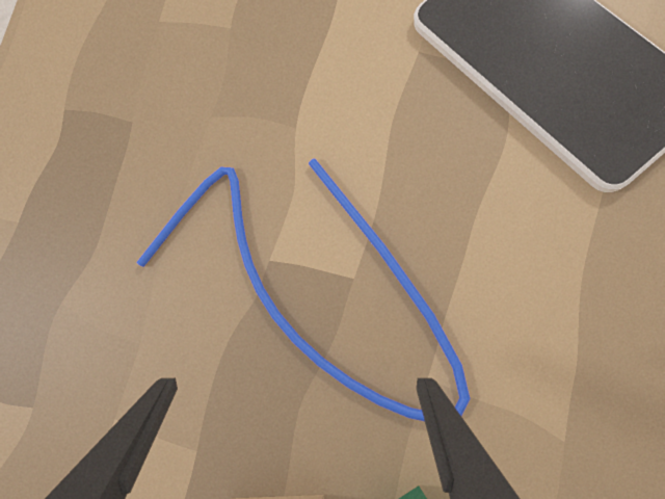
distance camera the phone near column 561, row 77
Roughly is fine.
Answer: 8 inches
Which is nearest the camera out of pixel column 163, row 451 and pixel column 1, row 35?
Answer: pixel column 163, row 451
camera to pixel column 373, row 47 distance pls
Roughly is fine.
Answer: 10 inches
How far apart, point to point, are the phone near column 561, row 77 and pixel column 163, row 451? Roughly is fine.
Answer: 11 inches
What distance is there between pixel column 1, row 35 and pixel column 296, row 389? Roughly is fine.
Answer: 78 inches
